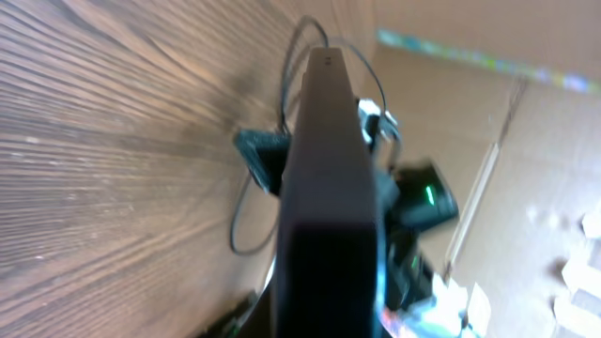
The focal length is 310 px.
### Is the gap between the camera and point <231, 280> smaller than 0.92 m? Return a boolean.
true

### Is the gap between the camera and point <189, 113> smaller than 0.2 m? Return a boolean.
false

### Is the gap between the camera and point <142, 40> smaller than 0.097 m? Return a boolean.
false

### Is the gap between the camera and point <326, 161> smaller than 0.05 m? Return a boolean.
false

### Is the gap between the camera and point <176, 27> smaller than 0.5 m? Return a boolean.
true

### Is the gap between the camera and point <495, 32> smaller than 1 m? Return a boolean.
true

